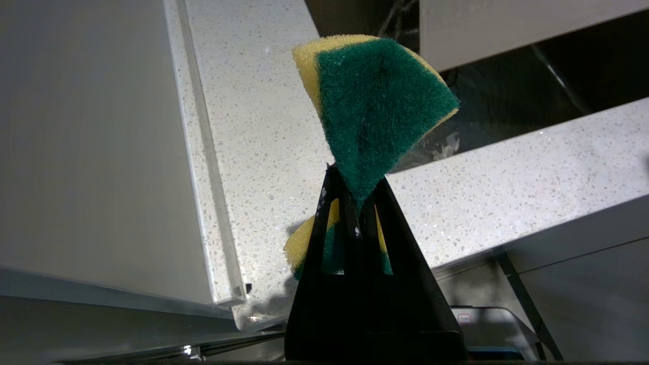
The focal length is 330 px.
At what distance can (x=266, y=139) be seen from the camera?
0.358 metres

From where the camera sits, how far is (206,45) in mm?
416

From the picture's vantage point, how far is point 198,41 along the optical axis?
0.419 meters

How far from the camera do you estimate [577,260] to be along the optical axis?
29.74 inches

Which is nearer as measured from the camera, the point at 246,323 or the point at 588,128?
the point at 246,323

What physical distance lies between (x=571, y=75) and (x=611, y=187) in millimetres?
437

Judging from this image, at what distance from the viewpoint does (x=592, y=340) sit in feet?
2.560

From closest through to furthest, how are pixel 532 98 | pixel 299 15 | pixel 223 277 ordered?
pixel 223 277
pixel 299 15
pixel 532 98

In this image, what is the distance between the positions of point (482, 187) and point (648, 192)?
16.2 centimetres

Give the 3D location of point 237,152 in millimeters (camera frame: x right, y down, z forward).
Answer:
(-94, -38, 352)

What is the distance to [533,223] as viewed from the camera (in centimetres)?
30.9

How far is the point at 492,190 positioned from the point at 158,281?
29.8 cm

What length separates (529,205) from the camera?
1.039 feet

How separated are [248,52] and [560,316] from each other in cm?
98.2

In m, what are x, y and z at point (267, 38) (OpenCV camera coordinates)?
(-0.073, -0.192, 0.419)

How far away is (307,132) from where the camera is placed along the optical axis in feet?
1.186

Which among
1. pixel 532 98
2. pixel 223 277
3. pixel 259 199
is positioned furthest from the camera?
pixel 532 98

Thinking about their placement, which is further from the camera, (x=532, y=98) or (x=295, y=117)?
(x=532, y=98)

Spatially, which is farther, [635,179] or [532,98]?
[532,98]

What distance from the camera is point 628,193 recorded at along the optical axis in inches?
12.58

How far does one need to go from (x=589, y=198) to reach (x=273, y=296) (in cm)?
31.8

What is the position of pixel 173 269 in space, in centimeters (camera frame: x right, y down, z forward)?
(-9.2, 4.9, 19.9)

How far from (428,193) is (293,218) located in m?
0.135
